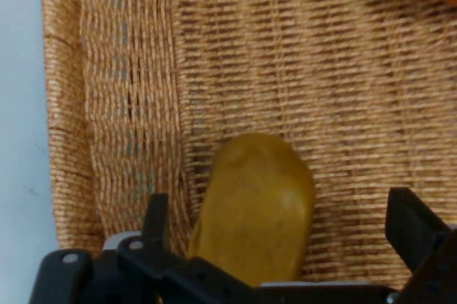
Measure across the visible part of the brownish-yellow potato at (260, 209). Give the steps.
True span: about 4.9 cm
Edge pixels: (204, 194), (311, 224)
Span in pixels = sqrt((311 - 204)^2 + (224 - 194)^2) = 111 px
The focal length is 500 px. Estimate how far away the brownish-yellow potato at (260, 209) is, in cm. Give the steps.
Depth = focal length * true span / span in pixels = 500 * 4.9 / 111 = 22.1 cm
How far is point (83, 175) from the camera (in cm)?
23.6
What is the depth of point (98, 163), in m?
0.247
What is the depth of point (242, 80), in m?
0.279
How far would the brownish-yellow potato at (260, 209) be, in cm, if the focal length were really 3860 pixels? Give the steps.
Depth = focal length * true span / span in pixels = 3860 * 4.9 / 111 = 170.4 cm
